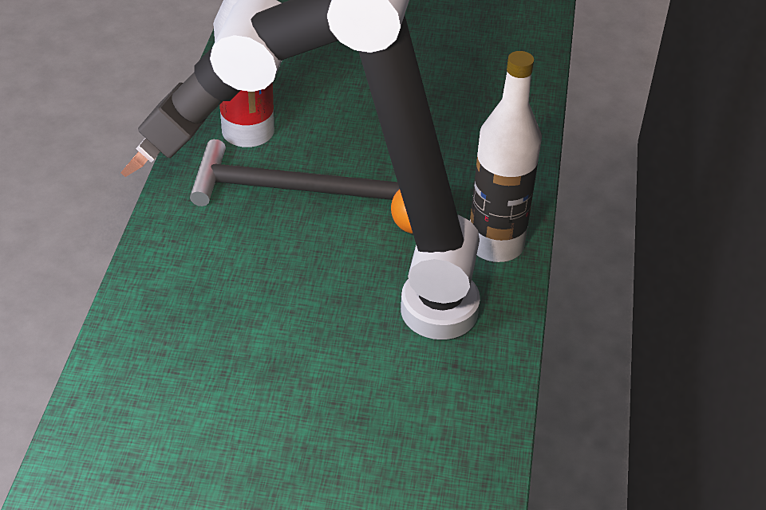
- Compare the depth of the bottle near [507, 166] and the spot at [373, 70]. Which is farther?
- the bottle near [507, 166]
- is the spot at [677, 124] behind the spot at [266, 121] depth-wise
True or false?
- true
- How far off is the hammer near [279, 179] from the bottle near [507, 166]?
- 0.35 meters
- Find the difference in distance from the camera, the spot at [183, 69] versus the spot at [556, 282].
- 0.47 meters
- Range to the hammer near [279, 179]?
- 1.72 meters
